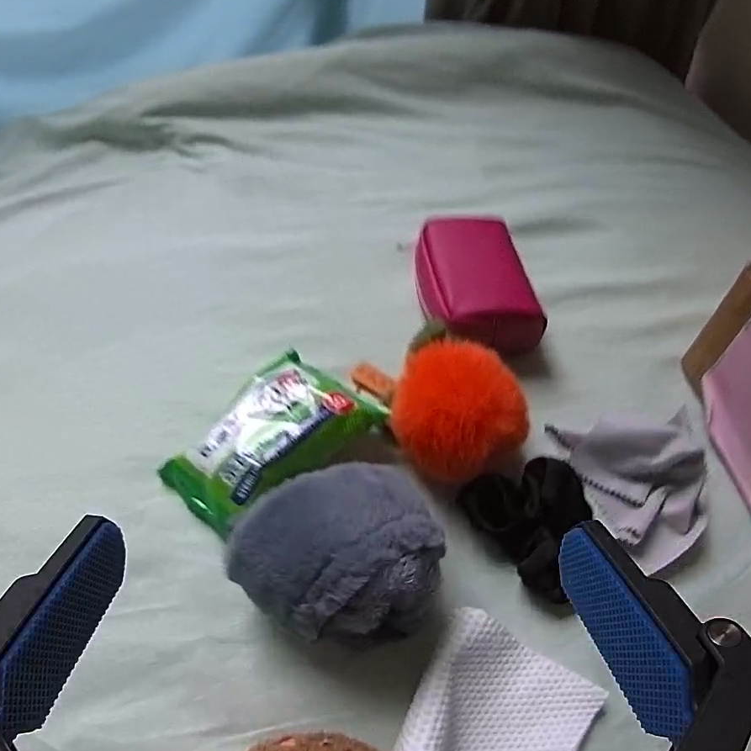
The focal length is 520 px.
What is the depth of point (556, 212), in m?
0.406
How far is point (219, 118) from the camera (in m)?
0.466
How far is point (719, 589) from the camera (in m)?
0.232
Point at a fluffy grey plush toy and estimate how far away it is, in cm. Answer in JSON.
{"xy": [336, 552], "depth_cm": 18.1}
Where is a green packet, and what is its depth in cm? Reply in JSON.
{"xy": [290, 416], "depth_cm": 25.7}
